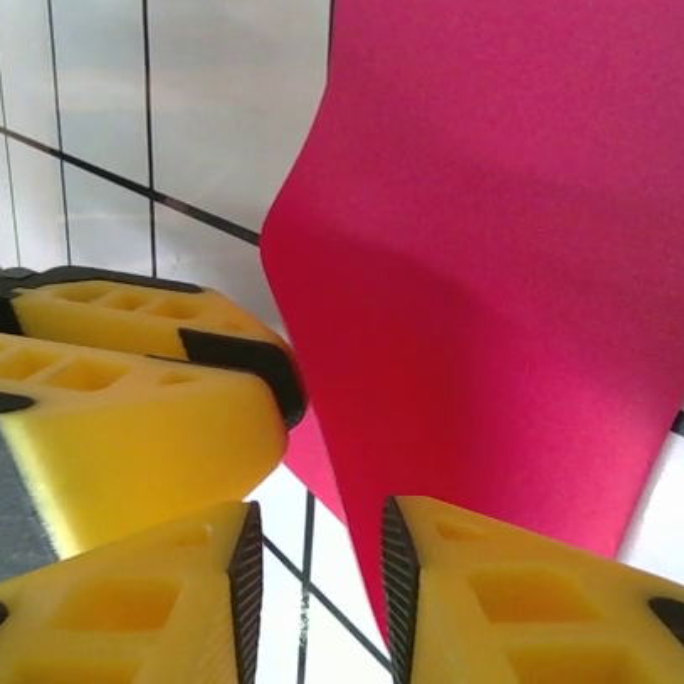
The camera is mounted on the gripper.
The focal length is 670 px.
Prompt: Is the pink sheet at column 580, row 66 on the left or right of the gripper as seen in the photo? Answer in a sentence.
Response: With respect to the fingers, the pink sheet at column 580, row 66 is located on the right.

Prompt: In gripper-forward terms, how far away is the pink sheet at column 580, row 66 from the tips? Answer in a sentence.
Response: The approach-axis offset between the TCP and the pink sheet at column 580, row 66 is 42 millimeters.

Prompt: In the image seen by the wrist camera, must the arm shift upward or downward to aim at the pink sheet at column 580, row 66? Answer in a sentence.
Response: In image space, the end effector points at the pink sheet at column 580, row 66 after moving up.

